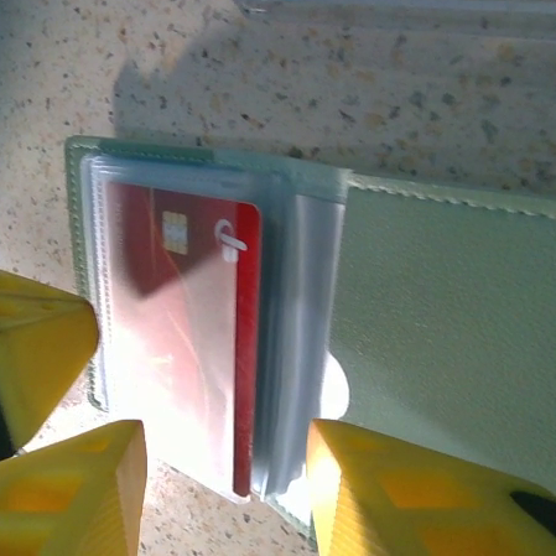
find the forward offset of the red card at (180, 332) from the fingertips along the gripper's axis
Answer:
It's 0.049 metres.
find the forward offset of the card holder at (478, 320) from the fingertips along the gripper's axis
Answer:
It's 0.012 metres.
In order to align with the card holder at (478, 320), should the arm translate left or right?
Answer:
The card holder at (478, 320)? right.
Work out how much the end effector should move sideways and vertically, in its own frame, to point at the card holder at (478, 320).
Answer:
You'd move 0.049 metres right and 0.021 metres up.
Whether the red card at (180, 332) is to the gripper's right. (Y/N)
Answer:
N.
